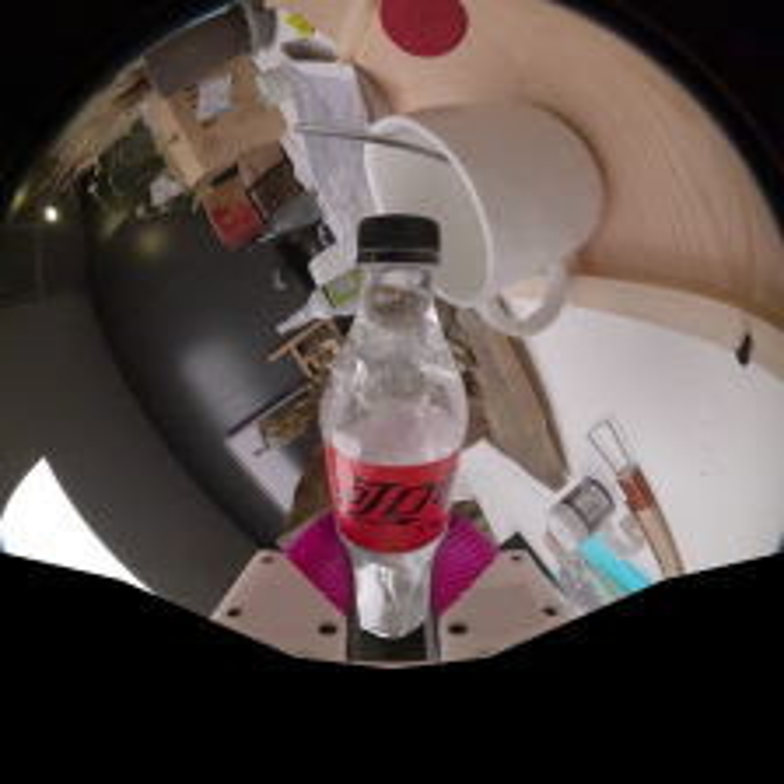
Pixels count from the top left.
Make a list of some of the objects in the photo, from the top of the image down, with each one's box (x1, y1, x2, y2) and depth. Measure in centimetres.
1. white mug: [364, 105, 602, 336]; 7.3 cm
2. cardboard box: [248, 158, 304, 220]; 150.7 cm
3. cardboard box: [203, 175, 262, 252]; 141.7 cm
4. white paper: [462, 441, 550, 553]; 70.3 cm

